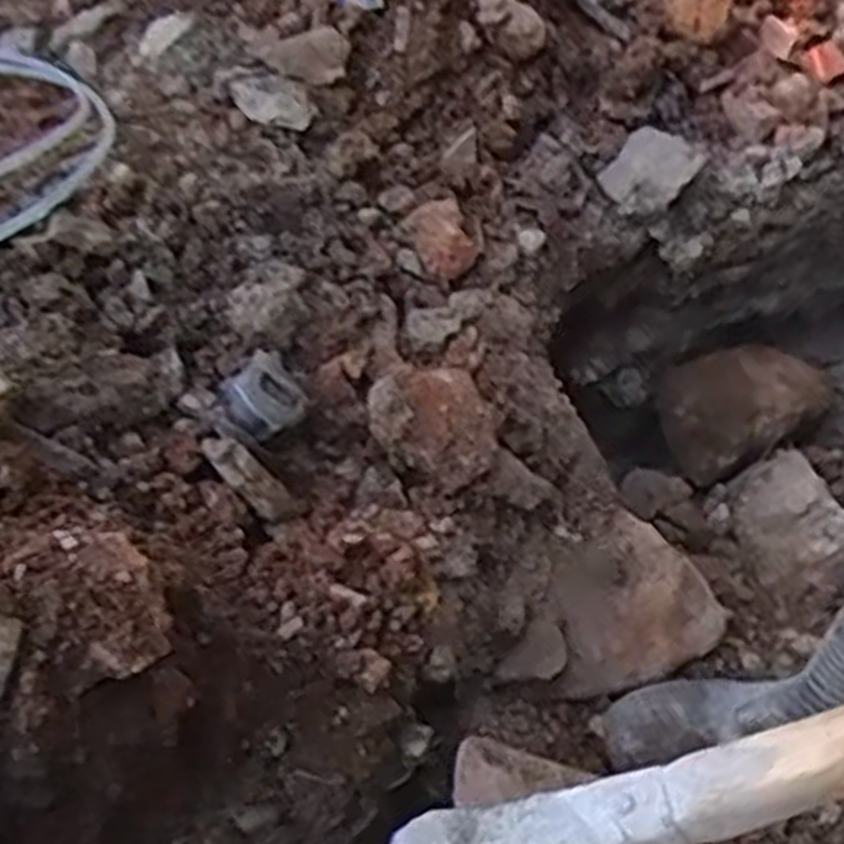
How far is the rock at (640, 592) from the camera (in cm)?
95.4
